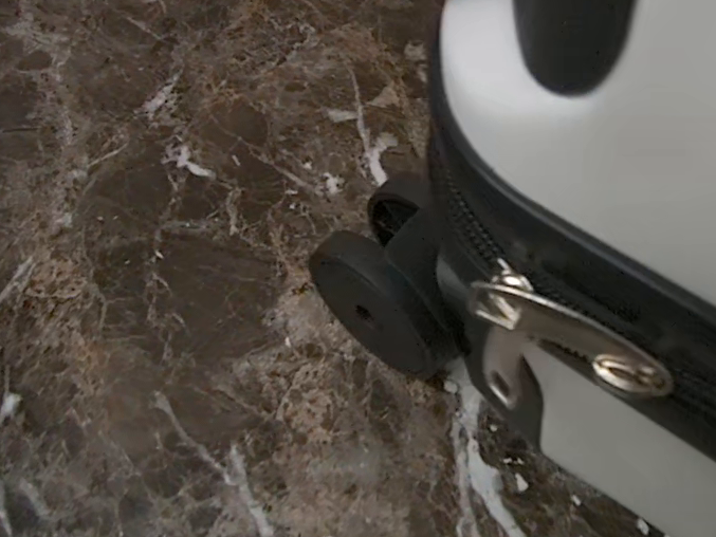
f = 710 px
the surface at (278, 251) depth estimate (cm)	31.4
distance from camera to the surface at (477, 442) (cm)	24.9
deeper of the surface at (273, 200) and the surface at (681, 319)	surface at (273, 200)
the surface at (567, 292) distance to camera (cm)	12.7
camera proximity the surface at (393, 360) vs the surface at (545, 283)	surface at (545, 283)
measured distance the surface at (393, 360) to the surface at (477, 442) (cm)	4.0
